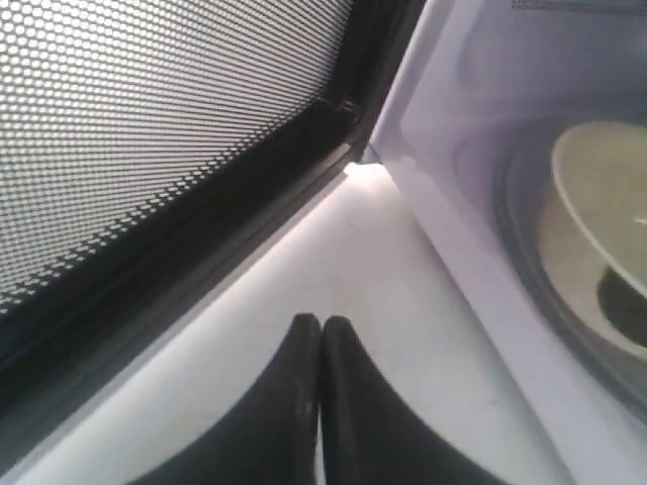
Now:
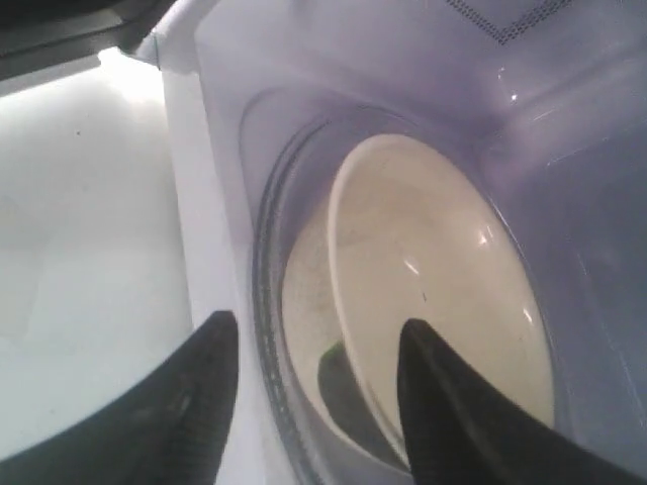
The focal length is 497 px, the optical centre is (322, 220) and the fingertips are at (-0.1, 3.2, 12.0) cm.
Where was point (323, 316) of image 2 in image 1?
[585, 258]
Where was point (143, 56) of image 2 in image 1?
[367, 160]
